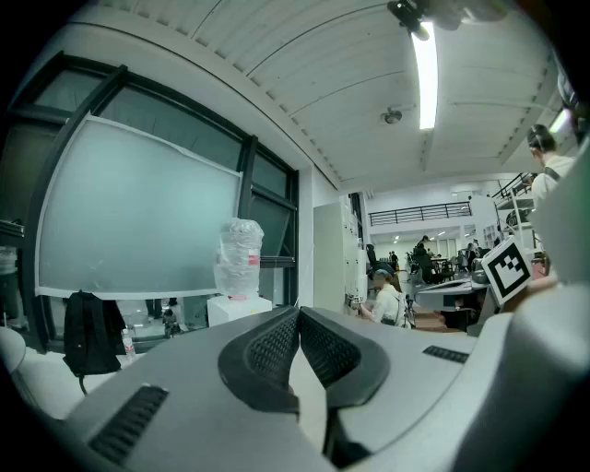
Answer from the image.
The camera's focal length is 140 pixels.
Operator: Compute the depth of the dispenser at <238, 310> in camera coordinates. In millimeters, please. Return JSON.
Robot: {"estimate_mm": 623}
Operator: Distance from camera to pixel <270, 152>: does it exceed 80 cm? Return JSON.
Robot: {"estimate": true}
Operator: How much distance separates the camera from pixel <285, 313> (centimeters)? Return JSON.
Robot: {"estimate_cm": 9.4}
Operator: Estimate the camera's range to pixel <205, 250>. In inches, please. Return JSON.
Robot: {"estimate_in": 43.0}
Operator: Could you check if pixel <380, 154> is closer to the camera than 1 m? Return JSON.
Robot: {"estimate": false}
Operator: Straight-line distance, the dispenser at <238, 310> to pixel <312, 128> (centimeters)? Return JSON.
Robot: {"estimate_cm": 227.5}
